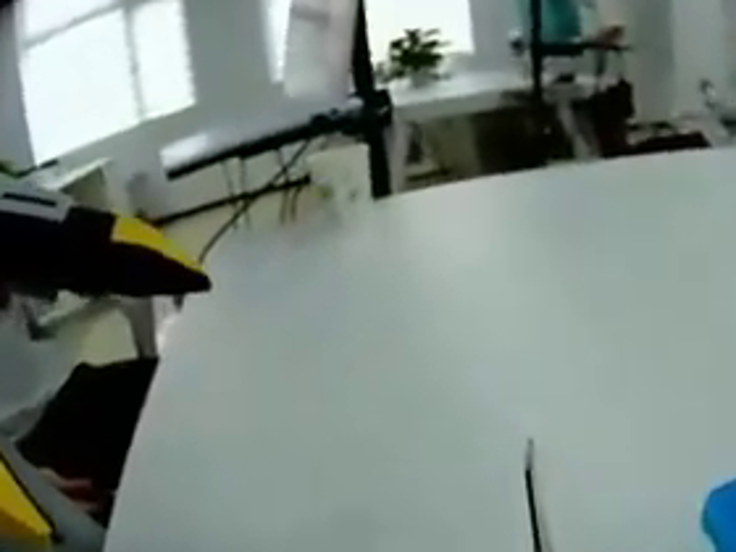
the surface at (400, 293) vs the surface at (708, 17) nearer: the surface at (400, 293)
depth of the surface at (306, 545): 0.213 m
range to the surface at (124, 537): 0.238 m
